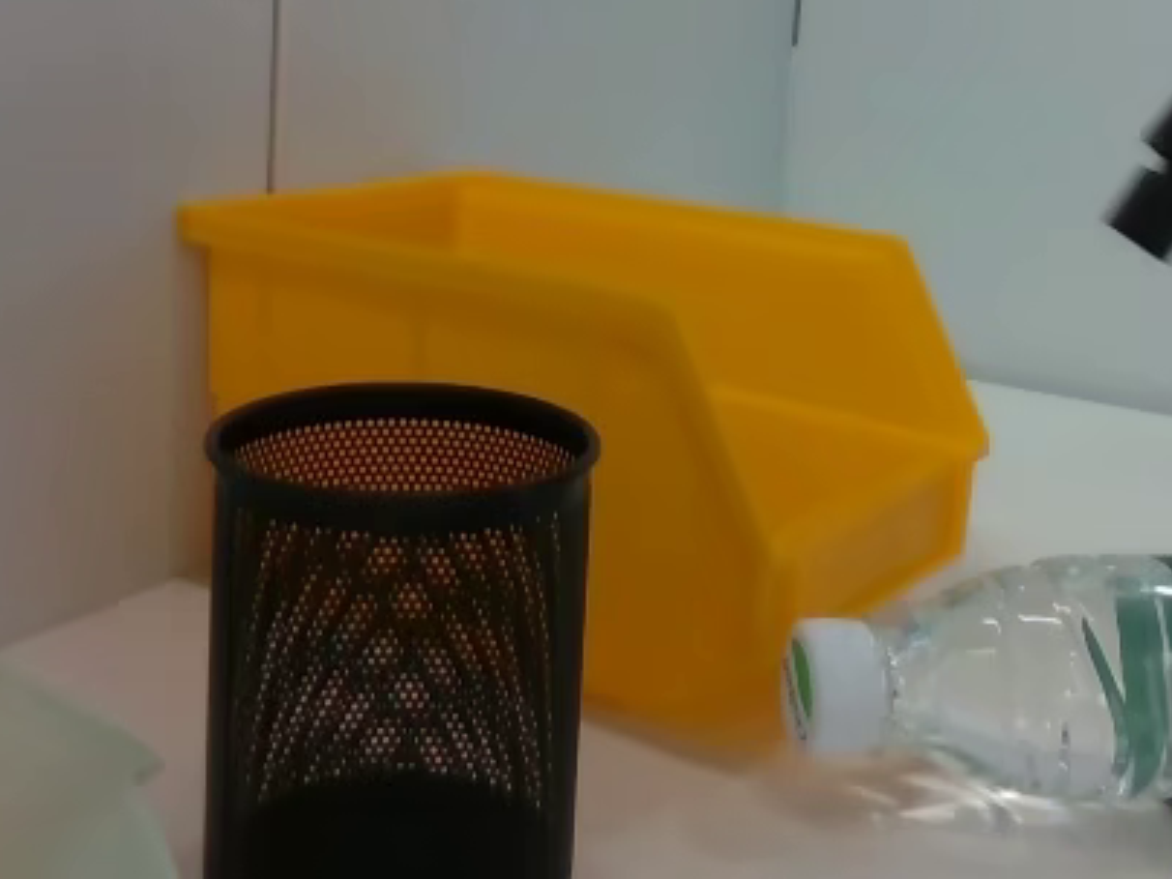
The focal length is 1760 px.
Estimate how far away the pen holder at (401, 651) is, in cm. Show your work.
Actual span: about 7.6 cm
Edges: (208, 630), (580, 632)
Apparent span = sqrt((580 - 208)^2 + (632 - 630)^2) = 372 px
Depth = focal length * actual span / apparent span = 1760 * 7.6 / 372 = 36.0 cm
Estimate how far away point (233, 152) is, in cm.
56.1
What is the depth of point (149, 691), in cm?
48.5
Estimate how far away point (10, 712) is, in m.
0.350
